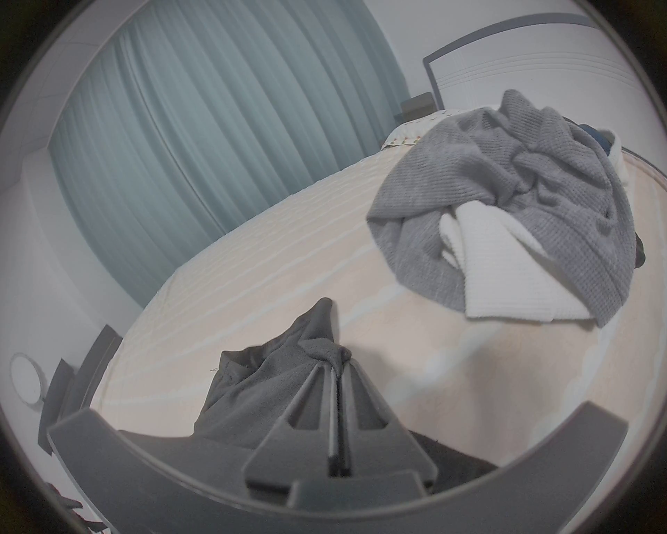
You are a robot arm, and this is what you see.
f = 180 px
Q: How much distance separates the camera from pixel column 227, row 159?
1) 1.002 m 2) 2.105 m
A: 1
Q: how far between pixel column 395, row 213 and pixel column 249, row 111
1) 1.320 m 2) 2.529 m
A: 1
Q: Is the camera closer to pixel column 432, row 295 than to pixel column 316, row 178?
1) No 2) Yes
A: 2
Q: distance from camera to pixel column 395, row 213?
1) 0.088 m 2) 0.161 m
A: 2
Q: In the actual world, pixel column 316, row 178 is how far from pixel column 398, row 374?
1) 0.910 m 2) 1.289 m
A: 2
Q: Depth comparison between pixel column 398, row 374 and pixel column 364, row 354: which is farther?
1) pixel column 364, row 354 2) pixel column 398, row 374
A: 1
